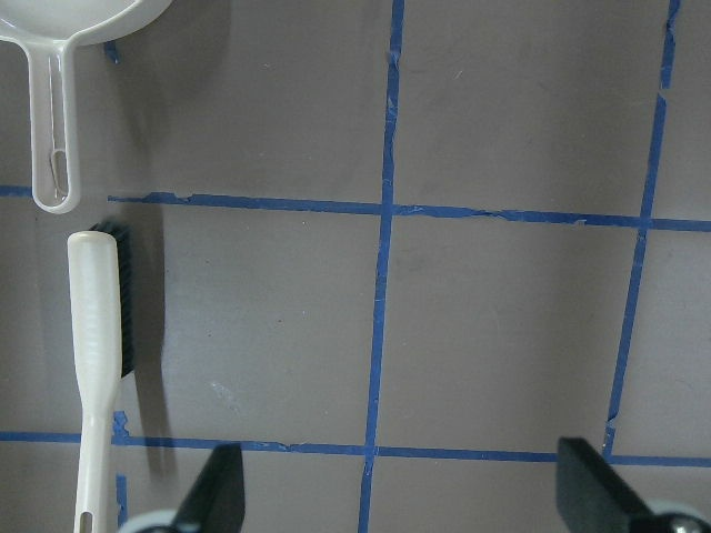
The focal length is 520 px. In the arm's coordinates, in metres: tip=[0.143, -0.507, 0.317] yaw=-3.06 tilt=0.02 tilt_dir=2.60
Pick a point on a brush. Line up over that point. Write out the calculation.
Brush: pixel (96, 333)
Where the gripper would land: (365, 286)
Gap right in the picture ≈ -0.225 m
Gap up in the picture ≈ -0.024 m
Picture right, in the arm's axes = (cos(yaw), sin(yaw)) = (cos(-3.06), sin(-3.06)) = (-0.997, -0.082)
Picture up, in the arm's axes = (-sin(yaw), cos(yaw)) = (0.082, -0.997)
Move = gap right * picture right + gap up * picture up = -0.225 * (-0.997, -0.082) + (-0.024) * (0.082, -0.997) = (0.222, 0.042) m
New position = tip + move = (0.143, -0.507) + (0.222, 0.042) = (0.365, -0.465) m
Distance to move = sqrt(0.222^2 + 0.042^2) = 0.226 m
Lined up before moving (within 0.02 m)? 0.226 >= 0.02, so no
